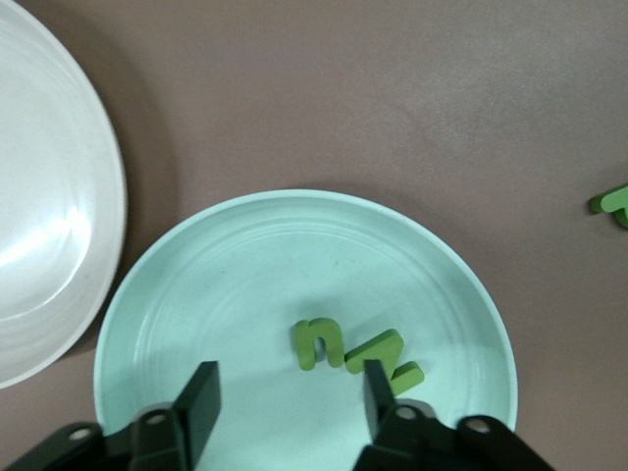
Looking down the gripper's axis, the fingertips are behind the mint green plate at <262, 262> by 34 millimeters.
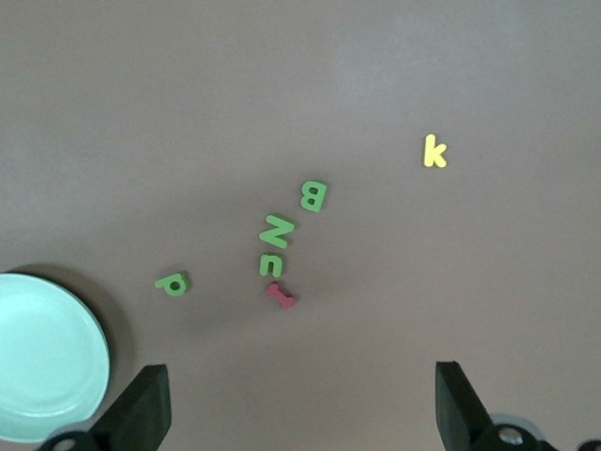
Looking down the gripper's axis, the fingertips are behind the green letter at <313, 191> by 328 millimeters.
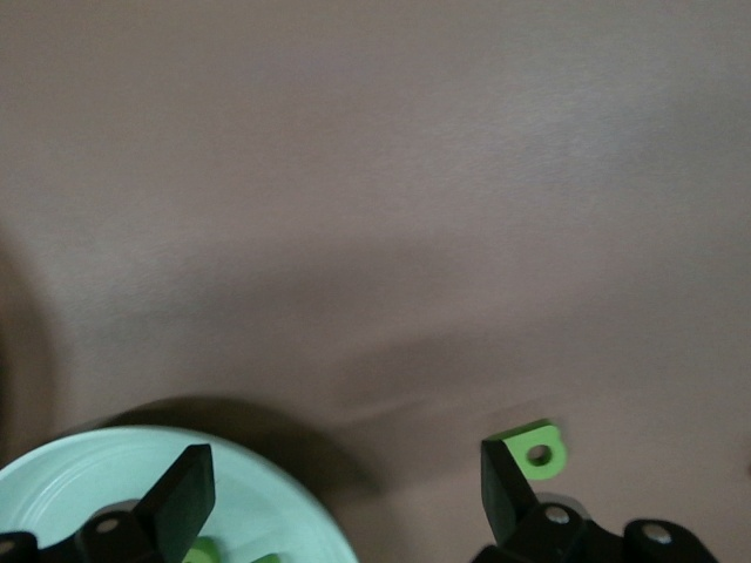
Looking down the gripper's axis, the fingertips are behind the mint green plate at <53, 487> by 43 millimeters.
